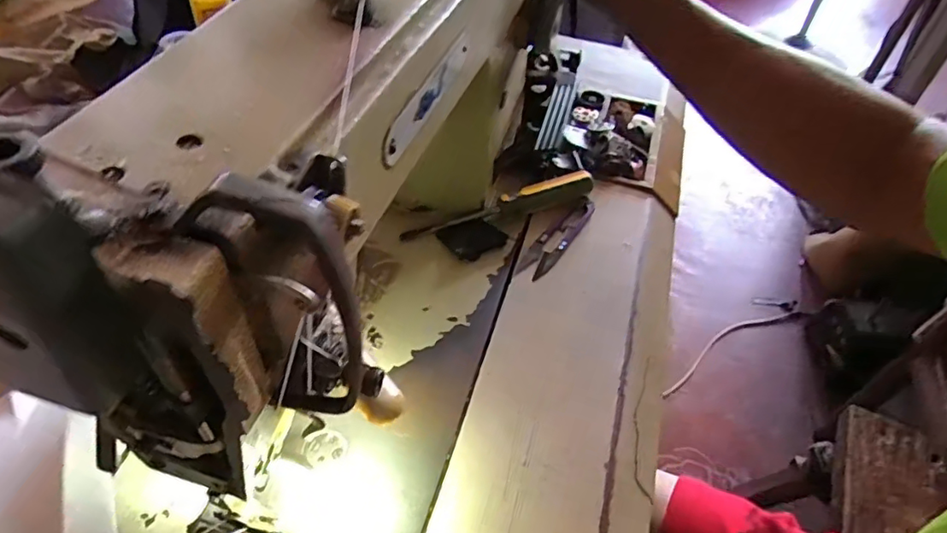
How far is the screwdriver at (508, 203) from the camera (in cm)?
46.4
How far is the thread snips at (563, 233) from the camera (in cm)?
45.8
